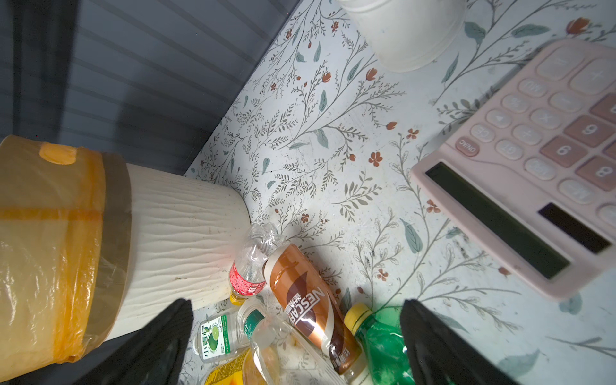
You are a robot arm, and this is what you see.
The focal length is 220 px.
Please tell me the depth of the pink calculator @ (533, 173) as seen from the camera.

153mm from the camera.

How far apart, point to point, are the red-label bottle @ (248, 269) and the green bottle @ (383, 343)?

roughly 185mm

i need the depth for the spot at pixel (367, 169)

Its depth is about 265mm.

